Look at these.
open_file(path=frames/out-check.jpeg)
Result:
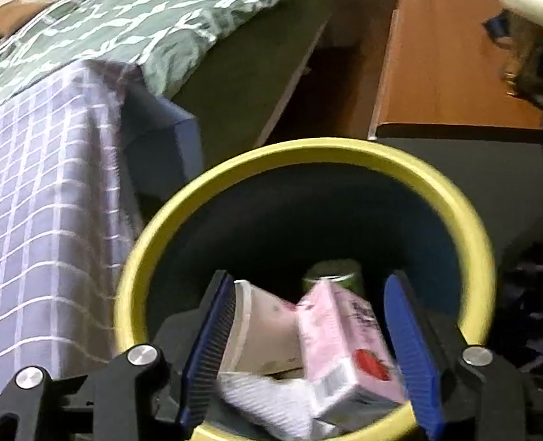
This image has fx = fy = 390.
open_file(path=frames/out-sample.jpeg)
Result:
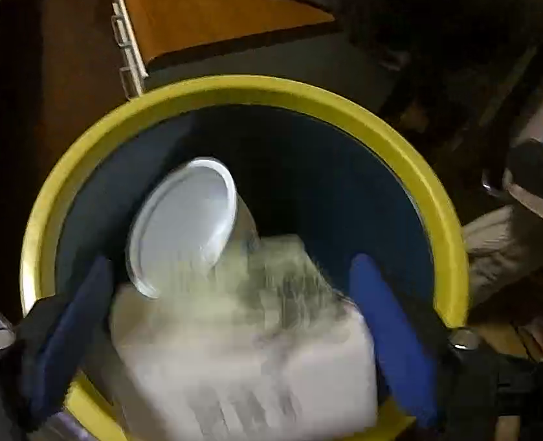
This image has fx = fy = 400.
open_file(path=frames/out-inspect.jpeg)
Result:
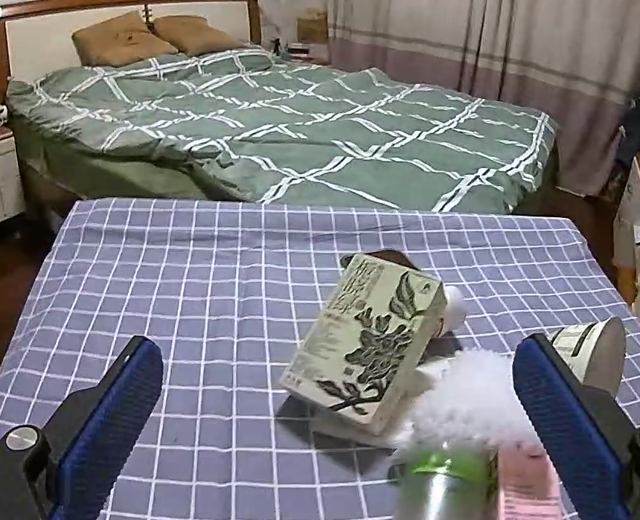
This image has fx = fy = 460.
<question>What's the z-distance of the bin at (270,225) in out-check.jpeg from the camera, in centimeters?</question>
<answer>33.3 cm</answer>
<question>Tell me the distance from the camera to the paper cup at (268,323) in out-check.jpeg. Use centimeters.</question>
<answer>28.1 cm</answer>
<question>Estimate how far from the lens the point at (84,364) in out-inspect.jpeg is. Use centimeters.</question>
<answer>33.2 cm</answer>
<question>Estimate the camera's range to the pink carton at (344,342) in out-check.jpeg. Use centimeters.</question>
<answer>24.4 cm</answer>
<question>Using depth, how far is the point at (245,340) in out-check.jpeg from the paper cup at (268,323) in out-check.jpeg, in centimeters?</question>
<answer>2.3 cm</answer>
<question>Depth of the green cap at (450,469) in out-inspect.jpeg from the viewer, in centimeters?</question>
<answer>22.8 cm</answer>
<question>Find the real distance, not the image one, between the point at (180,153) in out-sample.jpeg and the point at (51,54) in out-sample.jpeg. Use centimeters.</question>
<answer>136.2 cm</answer>
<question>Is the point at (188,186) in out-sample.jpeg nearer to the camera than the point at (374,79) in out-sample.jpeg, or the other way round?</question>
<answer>the point at (188,186) in out-sample.jpeg</answer>
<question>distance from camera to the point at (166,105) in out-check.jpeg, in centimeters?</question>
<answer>49.2 cm</answer>
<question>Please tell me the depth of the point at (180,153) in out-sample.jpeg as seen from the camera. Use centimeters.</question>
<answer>26.2 cm</answer>
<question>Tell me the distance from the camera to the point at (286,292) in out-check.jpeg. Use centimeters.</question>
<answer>36.6 cm</answer>
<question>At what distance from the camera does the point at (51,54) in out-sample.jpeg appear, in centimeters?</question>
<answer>123.9 cm</answer>
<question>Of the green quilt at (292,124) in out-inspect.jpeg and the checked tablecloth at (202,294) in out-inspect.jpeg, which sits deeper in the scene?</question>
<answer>the green quilt</answer>
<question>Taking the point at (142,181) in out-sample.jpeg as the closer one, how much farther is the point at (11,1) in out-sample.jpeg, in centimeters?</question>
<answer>112.2 cm</answer>
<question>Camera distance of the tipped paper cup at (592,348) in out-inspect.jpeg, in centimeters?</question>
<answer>26.8 cm</answer>
